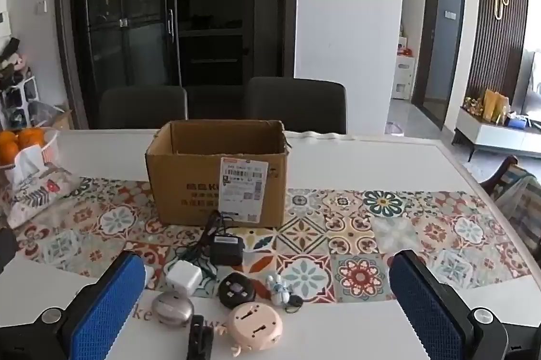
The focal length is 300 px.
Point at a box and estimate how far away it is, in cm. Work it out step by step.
Pixel: (184, 157)
Edge pixels: (147, 171), (285, 174)
Span in the image = √((285 - 147)² + (174 - 171)²) = 138 px
True span ≈ 23.4 cm
Depth = focal length · true span / span in the image = 300 · 23.4 / 138 = 50.9 cm
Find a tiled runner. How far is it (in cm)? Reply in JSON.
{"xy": [335, 241], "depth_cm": 50.9}
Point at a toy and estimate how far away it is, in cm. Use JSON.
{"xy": [256, 325], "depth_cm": 33.2}
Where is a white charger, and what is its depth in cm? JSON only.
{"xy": [184, 278], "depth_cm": 40.2}
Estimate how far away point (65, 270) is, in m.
0.415
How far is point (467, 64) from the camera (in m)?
2.222
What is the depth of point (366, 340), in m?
0.340
